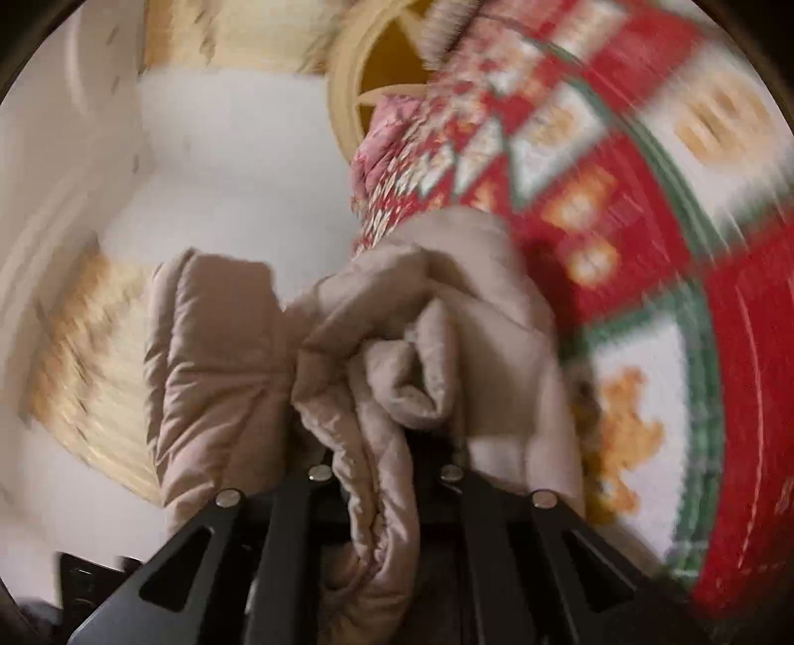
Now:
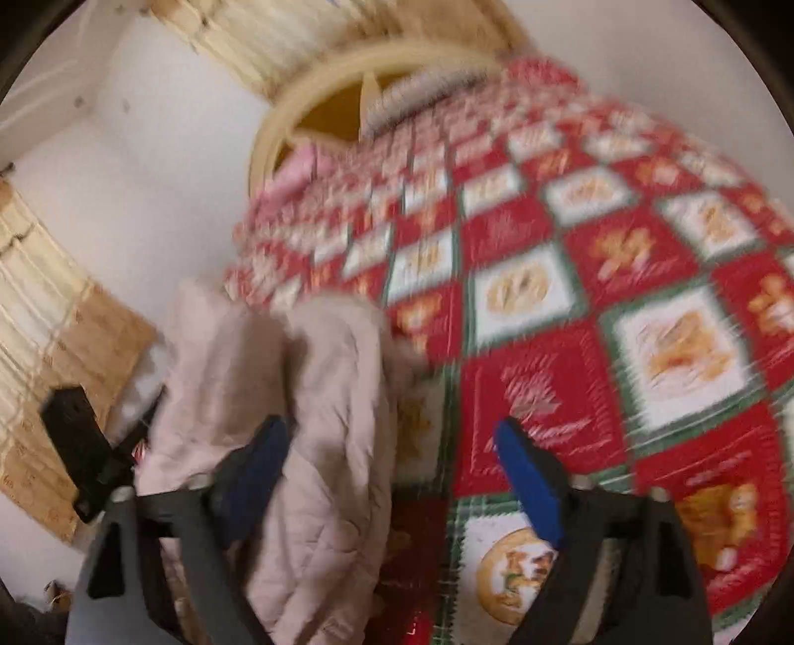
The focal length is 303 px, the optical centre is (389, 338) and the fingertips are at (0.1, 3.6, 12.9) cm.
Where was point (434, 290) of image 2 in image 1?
[588, 161]
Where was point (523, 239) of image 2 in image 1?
[668, 49]
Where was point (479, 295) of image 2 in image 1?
[666, 142]
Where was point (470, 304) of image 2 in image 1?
[661, 160]
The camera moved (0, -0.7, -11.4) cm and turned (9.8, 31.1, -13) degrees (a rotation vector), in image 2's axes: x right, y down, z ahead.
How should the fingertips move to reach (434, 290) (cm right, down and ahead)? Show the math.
Same point in image 1: (588, 161)
Lens distortion: too large to triangulate
Depth: about 28.0 cm
Right of the camera = (x - centre x) * depth / focal length = (434 - 389) * 28.0 / 303 = 4.2 cm
Down from the camera = (y - centre y) * depth / focal length = (290 - 338) * 28.0 / 303 = -4.4 cm
From the fingertips = (right, down, depth) - fingertips = (4.2, -4.4, 28.0) - (0.1, 3.6, 12.9) = (4.1, -8.0, 15.1) cm
Between the fingers? no
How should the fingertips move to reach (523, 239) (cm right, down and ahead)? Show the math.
Same point in image 1: (668, 49)
Lens distortion: too large to triangulate
Depth: about 24.4 cm
Right of the camera: about 12.1 cm
Down from the camera: about -8.9 cm
From the fingertips = (right, down, depth) - fingertips = (12.1, -8.9, 24.4) - (0.1, 3.6, 12.9) = (12.0, -12.5, 11.5) cm
Between the fingers? no
